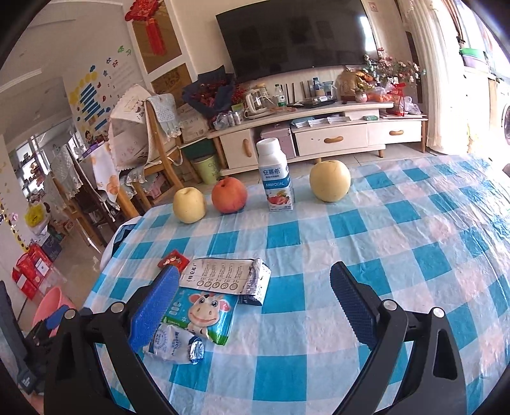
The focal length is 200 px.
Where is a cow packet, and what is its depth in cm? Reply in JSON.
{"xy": [204, 313], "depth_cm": 21.7}
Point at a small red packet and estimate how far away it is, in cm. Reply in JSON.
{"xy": [174, 258], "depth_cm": 32.2}
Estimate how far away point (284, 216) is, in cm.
36.7
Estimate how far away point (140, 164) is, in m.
1.392
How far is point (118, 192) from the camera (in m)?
1.250
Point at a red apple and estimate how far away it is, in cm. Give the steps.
Position in the image: (229, 195)
Edges: (211, 195), (247, 195)
Size in the image = 247 − 211 = 36 px
True size ≈ 7.6 cm
Distance from the camera = focal length × true size ÷ size in the image = 200 × 7.6 ÷ 36 = 42.2 cm
